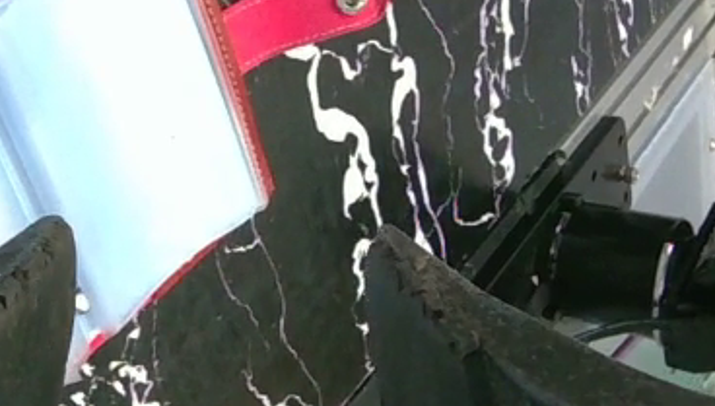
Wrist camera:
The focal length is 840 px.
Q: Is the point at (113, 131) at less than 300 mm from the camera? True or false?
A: True
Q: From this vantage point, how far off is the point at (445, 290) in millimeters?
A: ~111 mm
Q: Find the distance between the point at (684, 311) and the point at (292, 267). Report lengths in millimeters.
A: ~199 mm
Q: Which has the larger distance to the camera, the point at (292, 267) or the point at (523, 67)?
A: The point at (523, 67)
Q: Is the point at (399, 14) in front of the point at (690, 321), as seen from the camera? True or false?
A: True
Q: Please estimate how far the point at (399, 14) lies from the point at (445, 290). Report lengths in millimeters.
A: ~234 mm
